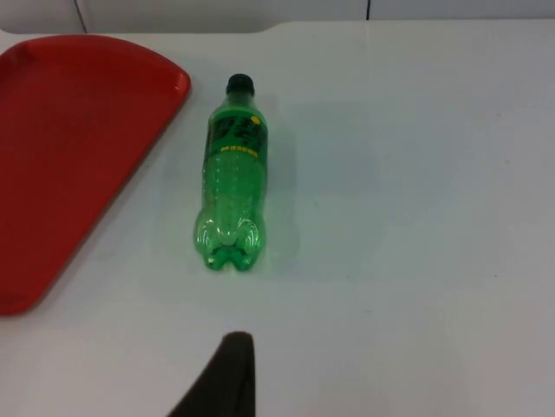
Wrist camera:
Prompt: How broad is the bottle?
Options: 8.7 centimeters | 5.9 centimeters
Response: 5.9 centimeters

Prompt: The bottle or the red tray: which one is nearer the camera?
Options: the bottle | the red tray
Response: the bottle

